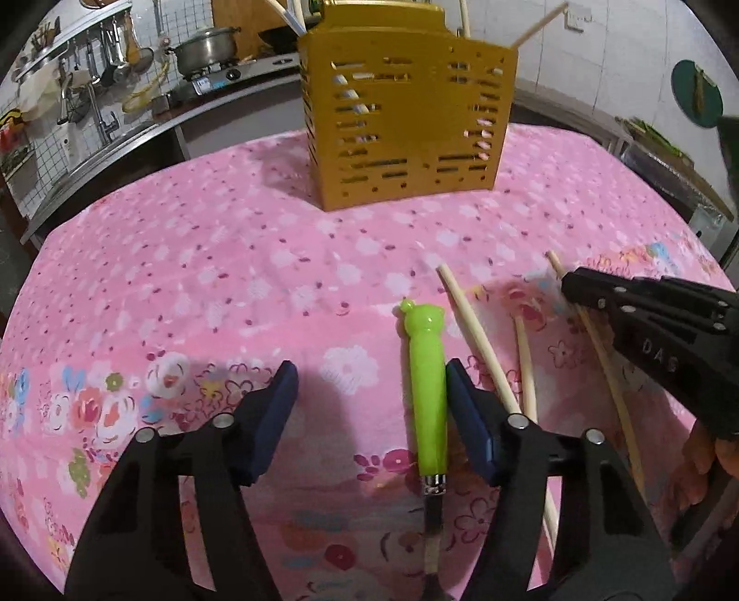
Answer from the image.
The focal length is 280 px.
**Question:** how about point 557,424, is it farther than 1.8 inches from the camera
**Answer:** Yes

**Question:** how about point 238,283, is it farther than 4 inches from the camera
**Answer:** Yes

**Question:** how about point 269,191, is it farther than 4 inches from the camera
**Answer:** Yes

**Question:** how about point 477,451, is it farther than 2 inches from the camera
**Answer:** Yes

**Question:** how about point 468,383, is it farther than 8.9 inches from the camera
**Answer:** No

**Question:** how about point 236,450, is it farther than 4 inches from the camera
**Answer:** No

